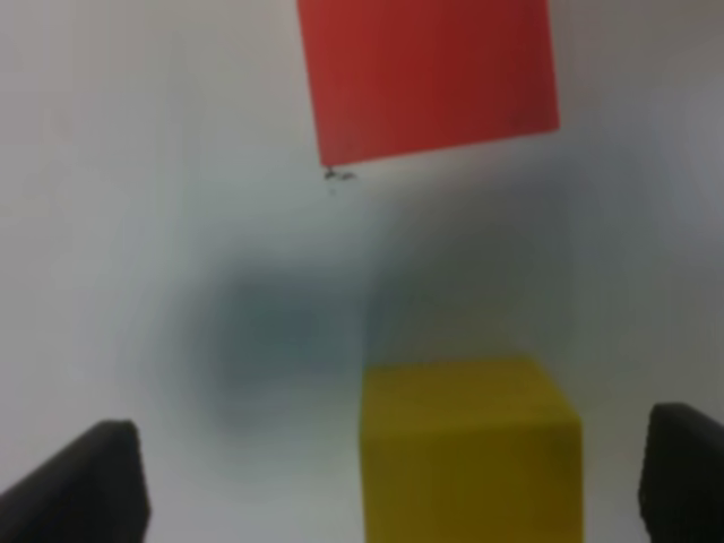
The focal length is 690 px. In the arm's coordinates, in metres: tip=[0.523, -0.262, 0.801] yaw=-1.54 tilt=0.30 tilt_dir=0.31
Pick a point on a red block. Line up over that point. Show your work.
Red block: at (411, 76)
Spot straight below the gripper: (379, 434)
Gap right in the picture ≈ 0.005 m
Gap up in the picture ≈ 0.063 m
Picture right, in the arm's axes = (cos(yaw), sin(yaw)) = (cos(-1.54), sin(-1.54)) = (0.031, -1.000)
Picture up, in the arm's axes = (-sin(yaw), cos(yaw)) = (1.000, 0.031)
Move = gap right · picture right + gap up · picture up = 0.005 · (0.031, -1.000) + 0.063 · (1.000, 0.031) = (0.063, -0.003) m
Goal = tip + move = (0.523, -0.262) + (0.063, -0.003) = (0.586, -0.265) m
Distance to move = √(0.063² + (-0.003)²) = 0.063 m
Lined up already (within 0.02 m)? 0.063 ≥ 0.02, so no
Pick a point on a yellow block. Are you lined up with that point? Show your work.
Yellow block: at (471, 444)
Spot straight below the gripper: (379, 434)
Gap right in the picture ≈ 0.017 m
Gap up in the picture ≈ -0.002 m
Picture right, in the arm's axes = (cos(yaw), sin(yaw)) = (cos(-1.54), sin(-1.54)) = (0.031, -1.000)
Picture up, in the arm's axes = (-sin(yaw), cos(yaw)) = (1.000, 0.031)
Move = gap right · picture right + gap up · picture up = 0.017 · (0.031, -1.000) + (-0.002) · (1.000, 0.031) = (-0.001, -0.017) m
Goal = tip + move = (0.523, -0.262) + (-0.001, -0.017) = (0.522, -0.279) m
Distance to move = √((-0.001)² + (-0.017)²) = 0.017 m
Lined up (within 0.02 m)? 0.017 < 0.02, so yes
